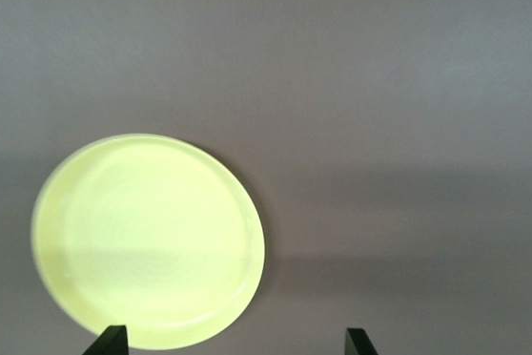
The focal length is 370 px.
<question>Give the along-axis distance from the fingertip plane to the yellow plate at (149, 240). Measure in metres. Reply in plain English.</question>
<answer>It's 0.148 m.</answer>
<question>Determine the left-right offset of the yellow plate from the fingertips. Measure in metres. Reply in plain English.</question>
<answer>Probably 0.084 m to the left.</answer>
